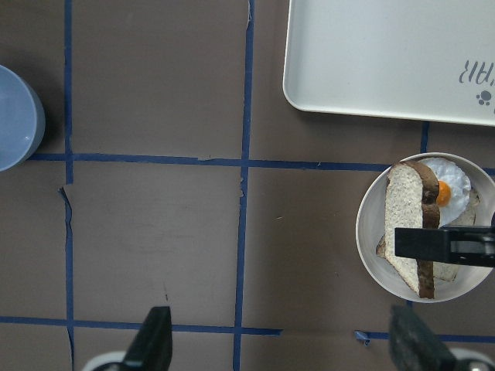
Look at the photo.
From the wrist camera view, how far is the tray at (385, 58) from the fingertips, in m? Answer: 0.421
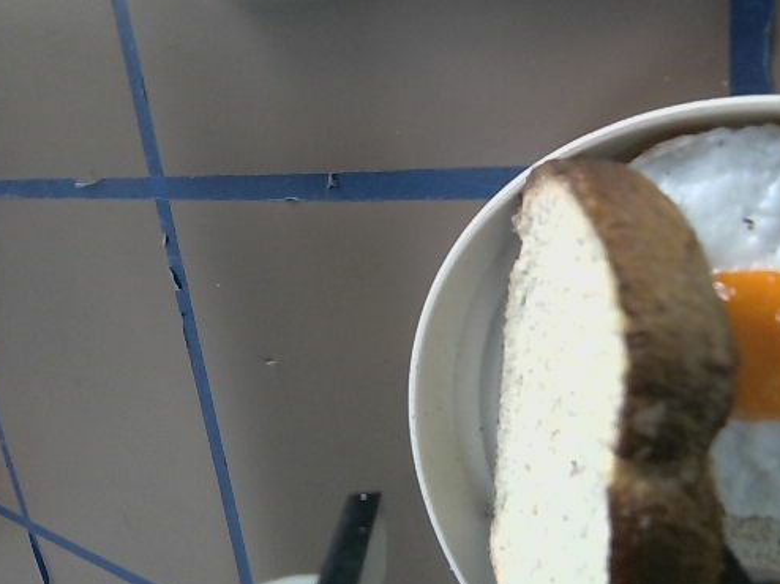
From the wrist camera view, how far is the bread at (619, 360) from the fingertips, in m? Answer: 0.077
